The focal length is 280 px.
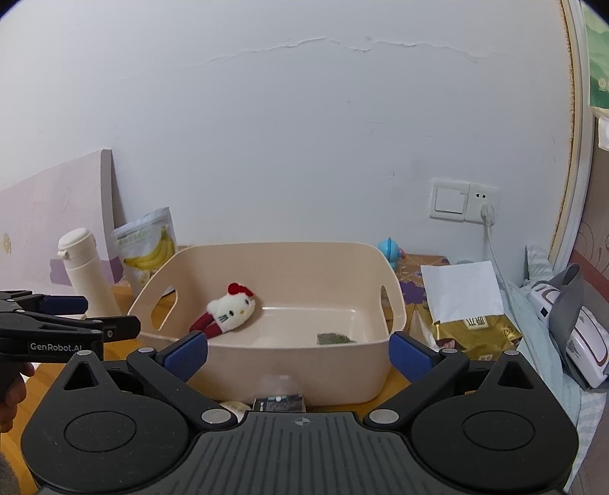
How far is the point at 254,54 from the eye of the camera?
0.445 meters

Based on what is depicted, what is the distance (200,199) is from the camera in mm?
619

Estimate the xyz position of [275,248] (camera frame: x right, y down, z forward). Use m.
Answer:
(-0.037, -0.027, 0.404)

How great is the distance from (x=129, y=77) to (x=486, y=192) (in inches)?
34.30

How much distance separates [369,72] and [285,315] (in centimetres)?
47.1

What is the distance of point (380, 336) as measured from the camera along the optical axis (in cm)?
33.5

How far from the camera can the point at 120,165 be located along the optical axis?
0.595 metres

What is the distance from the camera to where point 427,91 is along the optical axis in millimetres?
438

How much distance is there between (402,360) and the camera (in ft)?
0.381

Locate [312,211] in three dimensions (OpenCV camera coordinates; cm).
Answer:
(2.3, -12.0, 60.0)

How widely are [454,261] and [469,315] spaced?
13.35 inches

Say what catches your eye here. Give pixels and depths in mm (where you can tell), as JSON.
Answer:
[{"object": "banana chip pouch", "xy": [146, 248], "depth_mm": 454}, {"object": "green foil wrapper", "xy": [335, 338]}, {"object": "red bow", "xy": [236, 289], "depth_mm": 407}, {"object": "beige plastic bin", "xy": [266, 361], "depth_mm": 235}, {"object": "gold packet", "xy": [475, 331], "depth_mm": 291}, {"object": "white flask", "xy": [86, 272], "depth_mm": 342}]

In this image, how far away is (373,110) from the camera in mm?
479

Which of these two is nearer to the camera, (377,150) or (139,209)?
(377,150)

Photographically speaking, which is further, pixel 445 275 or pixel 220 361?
pixel 445 275

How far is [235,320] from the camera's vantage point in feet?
1.278

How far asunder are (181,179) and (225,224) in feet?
0.501

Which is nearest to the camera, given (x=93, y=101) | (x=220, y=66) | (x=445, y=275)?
(x=445, y=275)
